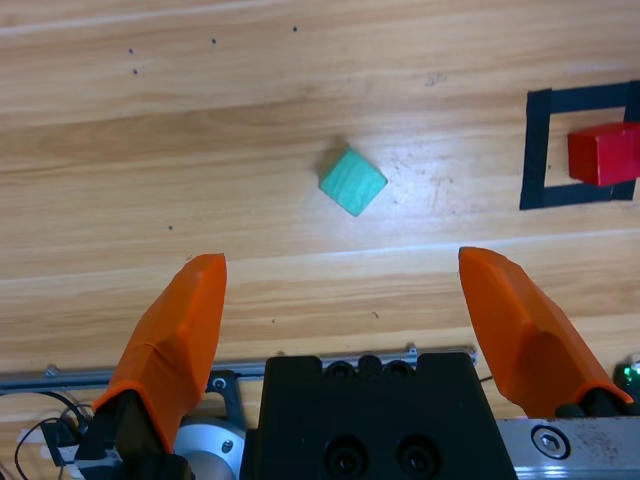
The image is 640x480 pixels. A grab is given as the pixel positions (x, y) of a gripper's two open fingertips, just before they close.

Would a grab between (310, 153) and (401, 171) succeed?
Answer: Yes

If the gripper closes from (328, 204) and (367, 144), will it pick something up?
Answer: Yes

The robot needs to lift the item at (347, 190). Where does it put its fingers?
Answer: [[322, 153], [378, 200]]

